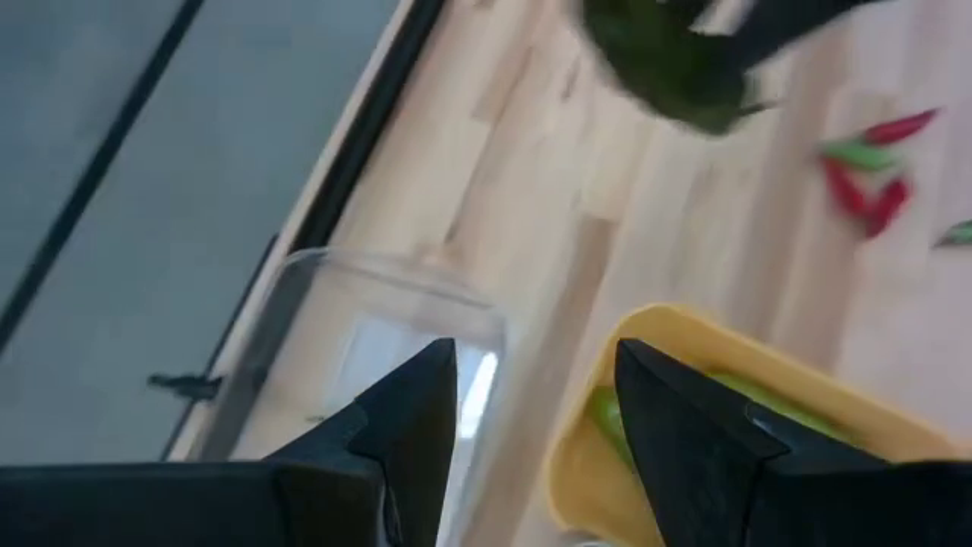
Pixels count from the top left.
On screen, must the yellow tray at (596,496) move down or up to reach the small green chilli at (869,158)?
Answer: Up
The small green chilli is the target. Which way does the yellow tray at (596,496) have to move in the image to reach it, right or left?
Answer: Right
